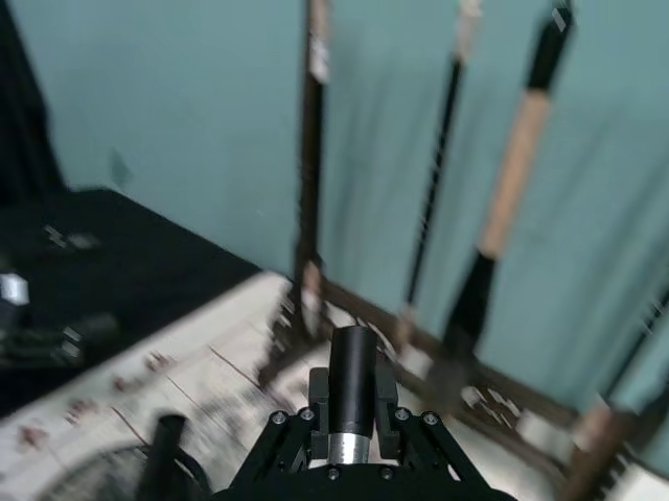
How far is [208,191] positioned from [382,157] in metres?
0.264

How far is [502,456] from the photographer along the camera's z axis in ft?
1.026

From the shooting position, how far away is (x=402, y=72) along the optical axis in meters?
0.330

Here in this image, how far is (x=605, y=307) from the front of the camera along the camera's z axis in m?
0.315

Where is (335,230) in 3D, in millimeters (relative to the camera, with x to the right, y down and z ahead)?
(3, -22, 442)

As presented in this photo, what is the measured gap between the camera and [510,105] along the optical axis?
0.296m

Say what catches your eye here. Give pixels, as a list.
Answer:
- water-based marker [353,388]

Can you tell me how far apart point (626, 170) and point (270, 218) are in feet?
1.145

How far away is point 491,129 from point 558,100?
0.048m

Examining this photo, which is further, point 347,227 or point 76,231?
point 76,231

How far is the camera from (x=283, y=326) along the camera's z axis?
381 mm

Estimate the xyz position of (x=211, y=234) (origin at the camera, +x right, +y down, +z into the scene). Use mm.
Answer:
(-166, -23, 569)

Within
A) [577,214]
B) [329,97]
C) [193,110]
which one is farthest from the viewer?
[193,110]

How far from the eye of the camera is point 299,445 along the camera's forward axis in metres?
0.131

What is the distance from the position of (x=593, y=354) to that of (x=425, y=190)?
19.2 cm

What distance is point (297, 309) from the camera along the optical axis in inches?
14.35

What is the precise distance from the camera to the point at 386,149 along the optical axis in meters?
0.369

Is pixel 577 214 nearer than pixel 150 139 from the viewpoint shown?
Yes
